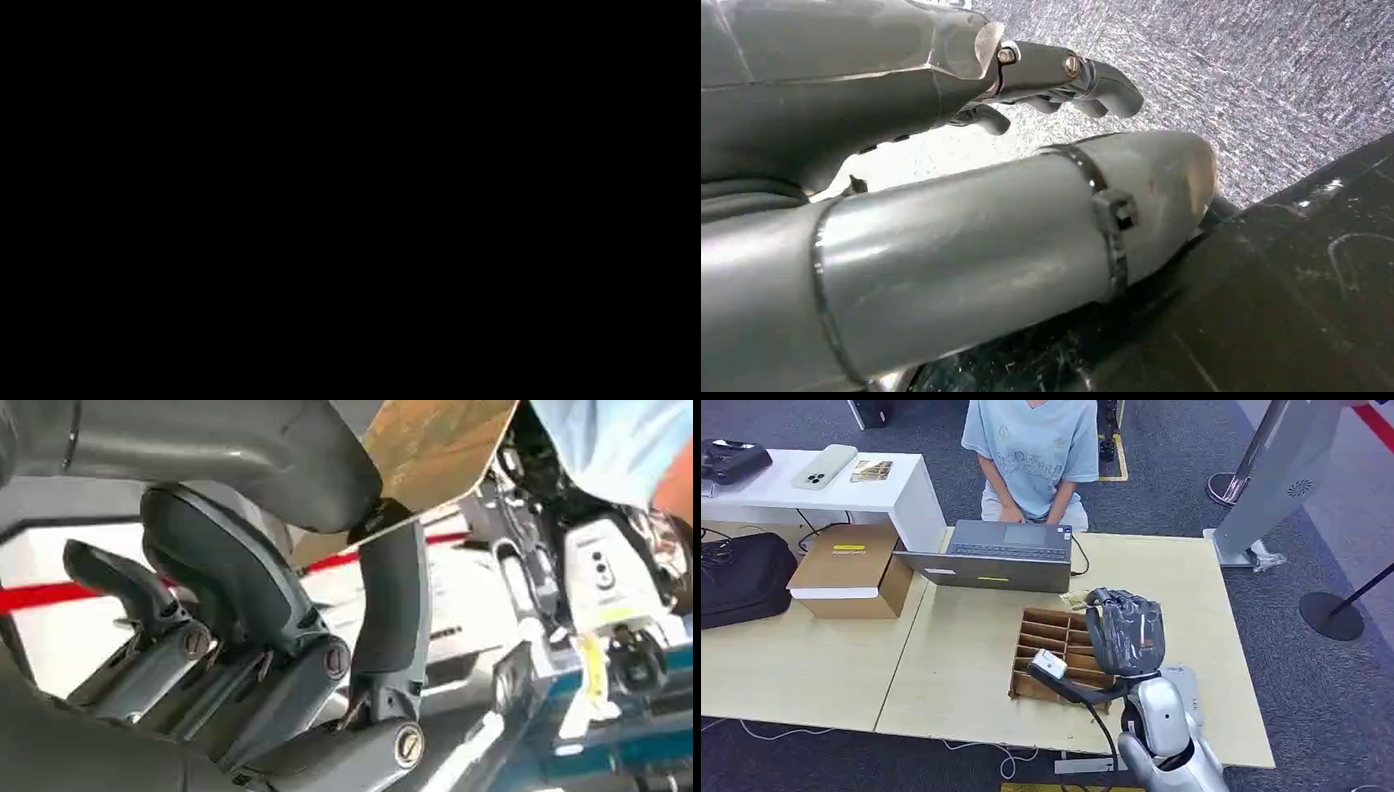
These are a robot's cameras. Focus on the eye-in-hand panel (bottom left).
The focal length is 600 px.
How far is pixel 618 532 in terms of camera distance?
1.865 m

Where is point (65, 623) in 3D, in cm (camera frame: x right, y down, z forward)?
(-164.5, 16.5, 358.8)

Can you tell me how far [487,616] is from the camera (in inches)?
313.92

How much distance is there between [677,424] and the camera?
0.739m

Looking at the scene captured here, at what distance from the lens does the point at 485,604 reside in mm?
7970

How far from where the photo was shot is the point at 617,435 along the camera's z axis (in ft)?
2.558

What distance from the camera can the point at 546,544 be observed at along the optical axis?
2042 millimetres

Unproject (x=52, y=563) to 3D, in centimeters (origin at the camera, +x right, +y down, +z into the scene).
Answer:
(-164.8, -18.5, 343.6)

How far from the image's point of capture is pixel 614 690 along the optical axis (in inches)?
82.21

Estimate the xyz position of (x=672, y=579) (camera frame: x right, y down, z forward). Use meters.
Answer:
(1.058, -0.054, 1.889)

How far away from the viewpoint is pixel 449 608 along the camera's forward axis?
322.63 inches

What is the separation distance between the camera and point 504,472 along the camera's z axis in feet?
6.909
